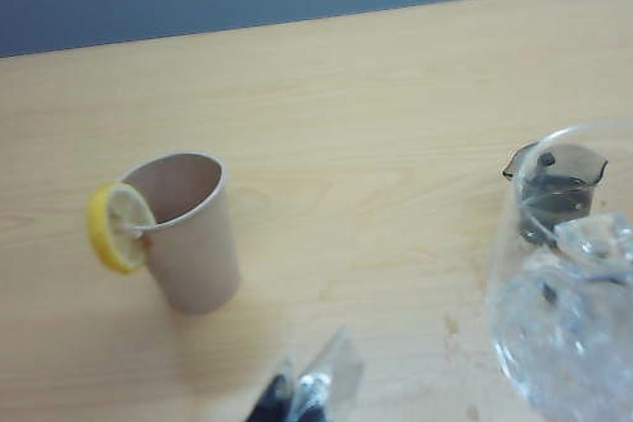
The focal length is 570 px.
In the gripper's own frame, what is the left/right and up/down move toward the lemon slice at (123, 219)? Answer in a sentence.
In gripper coordinates, pointing the fingers straight at the lemon slice at (123, 219) calls for a shift of 12.2 centimeters to the left and 10.7 centimeters down.

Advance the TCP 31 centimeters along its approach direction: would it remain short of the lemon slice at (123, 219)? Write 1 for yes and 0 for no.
0

